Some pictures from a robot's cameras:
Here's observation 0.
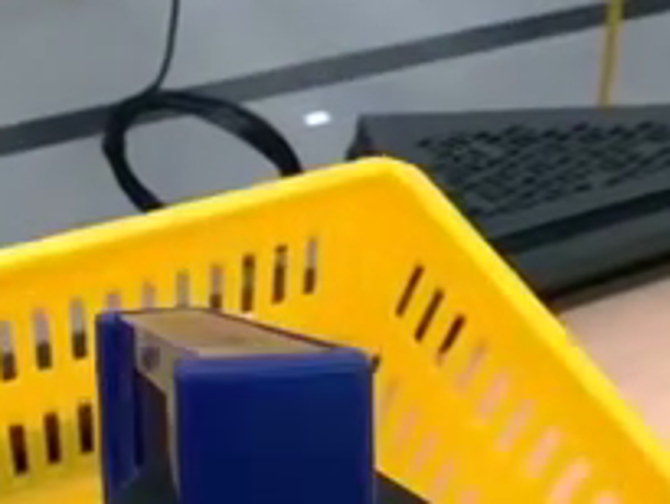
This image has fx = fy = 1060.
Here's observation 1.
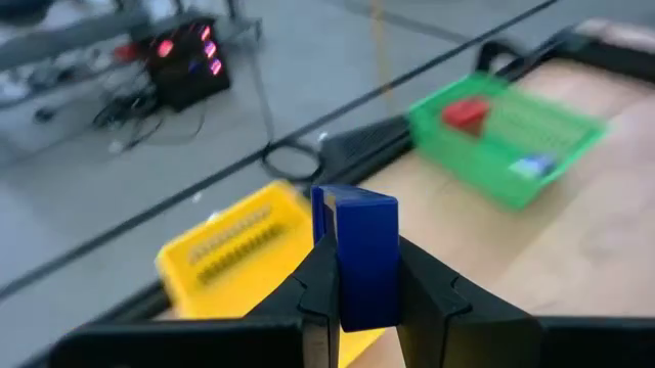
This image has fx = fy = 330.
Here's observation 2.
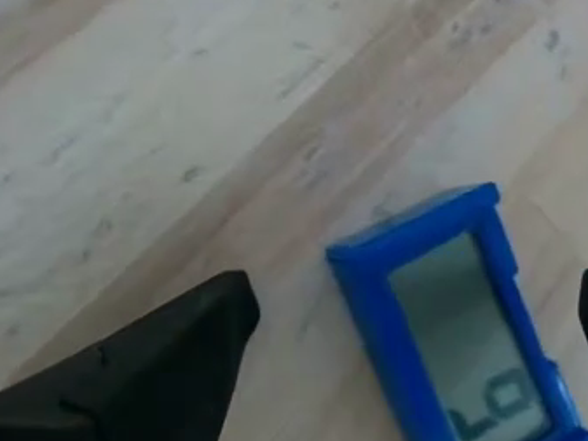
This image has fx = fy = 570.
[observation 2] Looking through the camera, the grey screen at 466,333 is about 10.8 cm away.
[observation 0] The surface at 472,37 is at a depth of 200.9 cm.
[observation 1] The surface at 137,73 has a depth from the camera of 226.4 cm.
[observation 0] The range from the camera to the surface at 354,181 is 20.9 cm.
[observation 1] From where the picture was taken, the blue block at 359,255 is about 8.3 cm away.
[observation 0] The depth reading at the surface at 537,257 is 26.4 cm.
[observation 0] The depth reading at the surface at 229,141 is 161.8 cm.
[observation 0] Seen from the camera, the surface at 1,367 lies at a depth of 18.7 cm.
